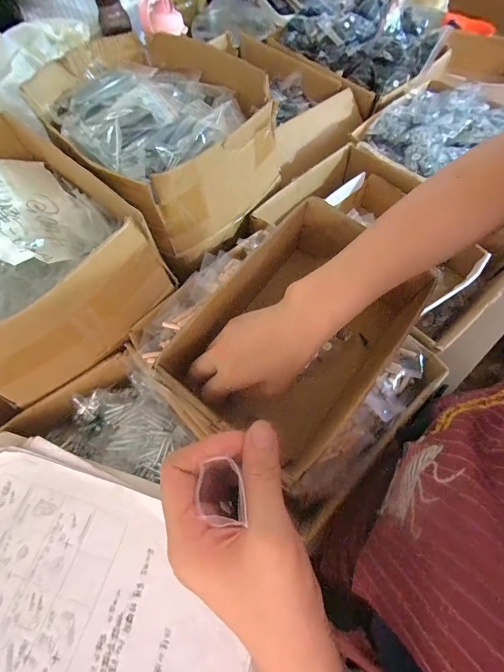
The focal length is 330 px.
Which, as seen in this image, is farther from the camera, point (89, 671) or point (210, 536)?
point (89, 671)

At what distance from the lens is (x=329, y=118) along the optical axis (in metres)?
0.647

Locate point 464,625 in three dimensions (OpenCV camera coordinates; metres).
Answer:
(0.107, 0.147, 0.169)

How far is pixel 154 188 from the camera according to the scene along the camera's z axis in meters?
0.390

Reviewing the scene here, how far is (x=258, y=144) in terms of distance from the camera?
47.0 centimetres

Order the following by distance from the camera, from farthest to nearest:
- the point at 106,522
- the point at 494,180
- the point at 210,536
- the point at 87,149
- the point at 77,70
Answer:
the point at 77,70, the point at 87,149, the point at 106,522, the point at 494,180, the point at 210,536

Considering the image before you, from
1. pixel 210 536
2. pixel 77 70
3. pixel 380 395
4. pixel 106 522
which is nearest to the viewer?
pixel 210 536

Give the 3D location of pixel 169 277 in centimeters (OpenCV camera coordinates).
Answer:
(-10.8, -7.7, 43.7)

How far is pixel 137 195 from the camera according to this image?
0.393 metres

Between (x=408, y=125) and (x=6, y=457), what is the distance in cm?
74.3

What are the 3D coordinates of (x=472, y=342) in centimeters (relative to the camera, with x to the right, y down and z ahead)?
(35.6, 1.0, 53.9)

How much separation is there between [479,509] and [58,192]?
1.843 feet

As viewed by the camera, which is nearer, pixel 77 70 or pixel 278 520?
pixel 278 520

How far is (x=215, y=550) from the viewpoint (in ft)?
0.572

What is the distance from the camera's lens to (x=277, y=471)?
7.84 inches

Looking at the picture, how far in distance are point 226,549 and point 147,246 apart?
0.310 m

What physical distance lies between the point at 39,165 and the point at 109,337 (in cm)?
28.5

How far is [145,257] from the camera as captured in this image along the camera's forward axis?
0.380 metres

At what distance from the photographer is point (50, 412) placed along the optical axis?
1.317 feet

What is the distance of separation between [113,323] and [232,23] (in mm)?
910

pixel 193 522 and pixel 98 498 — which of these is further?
pixel 98 498

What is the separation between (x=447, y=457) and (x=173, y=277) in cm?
35.9

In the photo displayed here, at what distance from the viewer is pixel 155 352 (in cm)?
39.9
